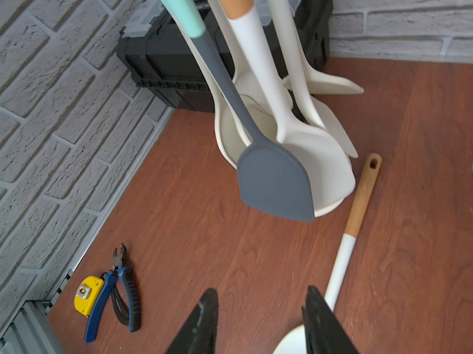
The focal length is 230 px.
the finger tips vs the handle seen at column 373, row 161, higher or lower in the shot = lower
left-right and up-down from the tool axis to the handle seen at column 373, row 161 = right 17.1 cm, down 6.2 cm
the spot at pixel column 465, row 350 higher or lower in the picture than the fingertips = lower
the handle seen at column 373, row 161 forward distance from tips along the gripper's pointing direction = 26.6 cm
